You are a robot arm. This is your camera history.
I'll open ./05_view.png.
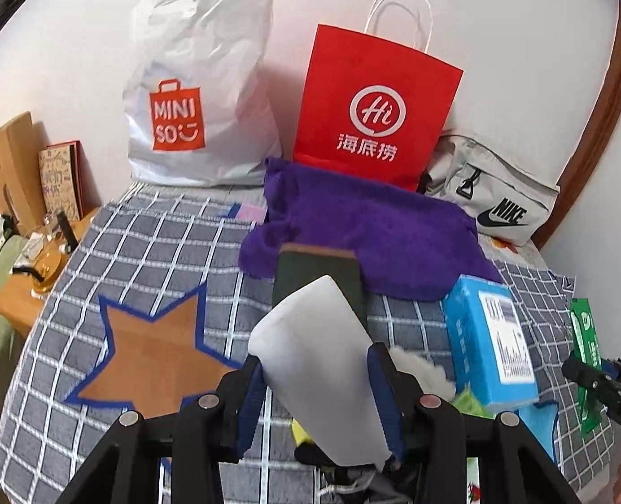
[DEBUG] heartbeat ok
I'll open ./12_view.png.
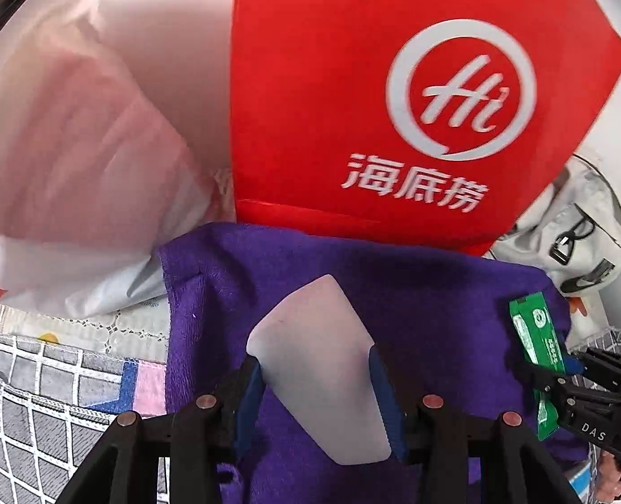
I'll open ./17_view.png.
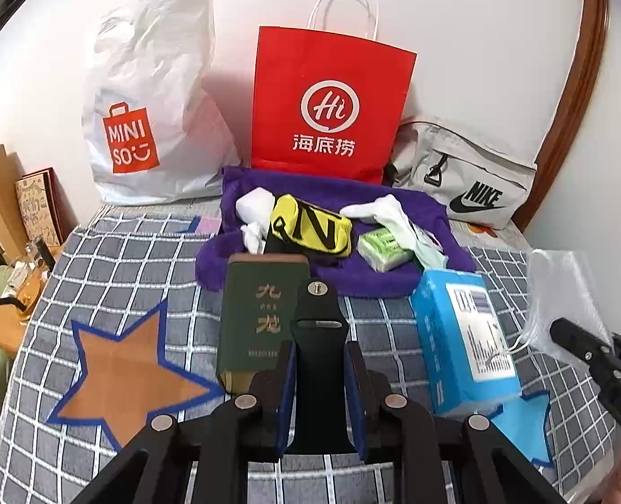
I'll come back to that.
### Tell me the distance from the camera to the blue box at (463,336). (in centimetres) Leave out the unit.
22.7

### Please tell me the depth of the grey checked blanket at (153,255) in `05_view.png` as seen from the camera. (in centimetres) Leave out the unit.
29.7

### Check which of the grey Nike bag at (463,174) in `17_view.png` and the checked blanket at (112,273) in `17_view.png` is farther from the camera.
grey Nike bag

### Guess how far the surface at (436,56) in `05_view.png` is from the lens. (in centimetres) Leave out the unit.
38.6

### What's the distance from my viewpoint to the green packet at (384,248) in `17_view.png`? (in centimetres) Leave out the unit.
34.2

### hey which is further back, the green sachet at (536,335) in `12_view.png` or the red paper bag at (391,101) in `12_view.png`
green sachet

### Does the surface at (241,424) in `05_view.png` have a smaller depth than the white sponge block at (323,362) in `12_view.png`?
yes

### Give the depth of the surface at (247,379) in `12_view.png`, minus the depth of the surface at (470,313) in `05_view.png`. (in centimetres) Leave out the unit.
-17.0

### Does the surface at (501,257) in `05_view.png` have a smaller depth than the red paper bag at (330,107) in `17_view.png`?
no

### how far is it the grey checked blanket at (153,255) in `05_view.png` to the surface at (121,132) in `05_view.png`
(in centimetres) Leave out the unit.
41.1

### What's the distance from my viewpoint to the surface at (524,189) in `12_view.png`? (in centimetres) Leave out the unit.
15.0

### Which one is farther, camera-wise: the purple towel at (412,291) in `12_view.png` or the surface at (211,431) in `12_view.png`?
purple towel at (412,291) in `12_view.png`

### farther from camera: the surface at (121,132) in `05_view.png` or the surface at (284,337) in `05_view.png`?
surface at (121,132) in `05_view.png`

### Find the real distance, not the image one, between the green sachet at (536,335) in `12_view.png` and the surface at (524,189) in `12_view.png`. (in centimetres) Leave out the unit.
12.1

